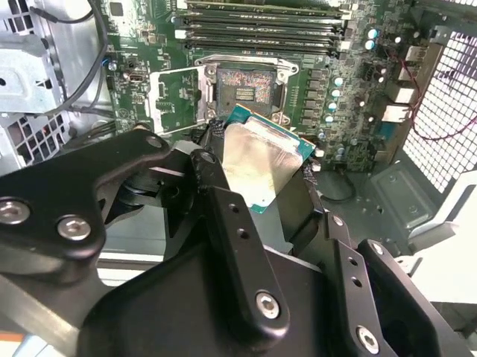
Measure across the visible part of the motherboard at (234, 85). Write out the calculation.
Real size: about 29.9 cm
Edges: (107, 85), (411, 85)
Size in the image = 411 - 107 = 304 px
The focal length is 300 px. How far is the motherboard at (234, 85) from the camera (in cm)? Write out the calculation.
Depth = focal length * real size / size in the image = 300 * 29.9 / 304 = 29.5 cm
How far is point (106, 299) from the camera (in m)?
0.058
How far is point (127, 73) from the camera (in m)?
0.290
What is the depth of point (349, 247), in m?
0.104
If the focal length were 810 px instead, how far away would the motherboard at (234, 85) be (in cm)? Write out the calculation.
Depth = focal length * real size / size in the image = 810 * 29.9 / 304 = 79.7 cm
